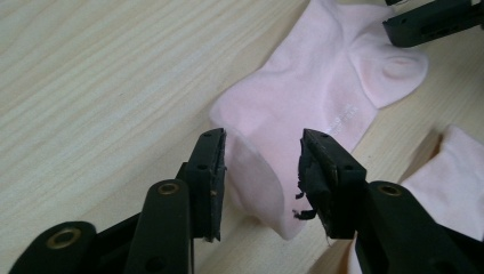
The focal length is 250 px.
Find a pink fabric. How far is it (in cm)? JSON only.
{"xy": [445, 185], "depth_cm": 15.3}
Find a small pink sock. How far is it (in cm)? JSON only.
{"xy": [335, 73], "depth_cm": 16.0}
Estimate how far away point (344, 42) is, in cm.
16.7
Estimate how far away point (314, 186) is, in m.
0.079
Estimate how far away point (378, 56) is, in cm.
17.0
